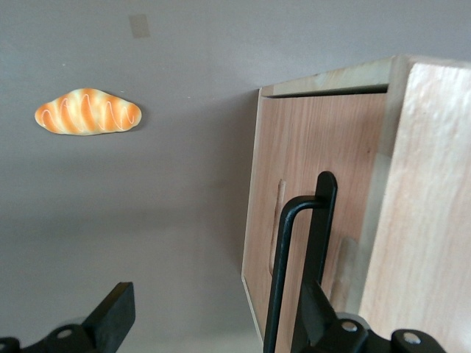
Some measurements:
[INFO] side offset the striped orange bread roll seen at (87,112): Left by 7.5 inches.
